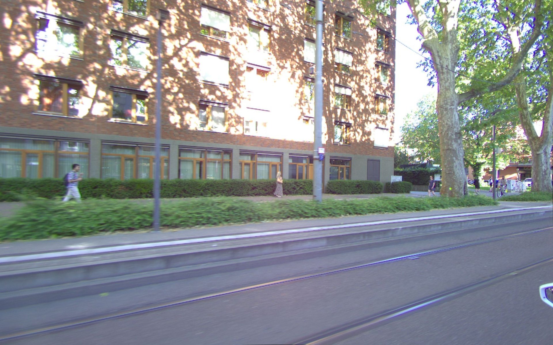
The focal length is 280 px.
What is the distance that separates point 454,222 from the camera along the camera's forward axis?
814cm

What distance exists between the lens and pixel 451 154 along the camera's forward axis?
44.3 ft

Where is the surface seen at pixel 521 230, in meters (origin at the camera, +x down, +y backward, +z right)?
(1.60, -8.51, 7.29)

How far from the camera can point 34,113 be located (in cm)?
1418

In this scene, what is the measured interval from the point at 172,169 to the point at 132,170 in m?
2.24

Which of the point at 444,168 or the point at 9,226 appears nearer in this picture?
the point at 9,226

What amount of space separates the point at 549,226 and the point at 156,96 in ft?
39.5

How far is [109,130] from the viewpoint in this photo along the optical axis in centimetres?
1587

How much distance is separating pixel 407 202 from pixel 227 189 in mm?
10527

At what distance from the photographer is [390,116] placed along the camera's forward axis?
28184 mm

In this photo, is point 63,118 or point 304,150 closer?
point 63,118

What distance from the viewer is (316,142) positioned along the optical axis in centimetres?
907

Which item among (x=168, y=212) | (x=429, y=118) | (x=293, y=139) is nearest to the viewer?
(x=168, y=212)

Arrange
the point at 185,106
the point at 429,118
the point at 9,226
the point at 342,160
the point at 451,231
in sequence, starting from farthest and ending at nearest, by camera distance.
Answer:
1. the point at 429,118
2. the point at 342,160
3. the point at 185,106
4. the point at 451,231
5. the point at 9,226

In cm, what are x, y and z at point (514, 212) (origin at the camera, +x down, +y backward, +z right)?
(131, -1021, 850)

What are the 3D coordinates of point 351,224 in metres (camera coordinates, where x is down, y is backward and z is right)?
(1.17, -6.86, 1.76)

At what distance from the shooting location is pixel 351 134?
25.4m

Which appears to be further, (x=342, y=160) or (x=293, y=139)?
(x=342, y=160)

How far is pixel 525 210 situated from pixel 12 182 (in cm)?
2100

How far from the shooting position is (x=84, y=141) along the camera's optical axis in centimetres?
1577

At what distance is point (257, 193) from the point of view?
18453 millimetres

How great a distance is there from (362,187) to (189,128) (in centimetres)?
1432

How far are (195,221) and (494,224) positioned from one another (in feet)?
29.8
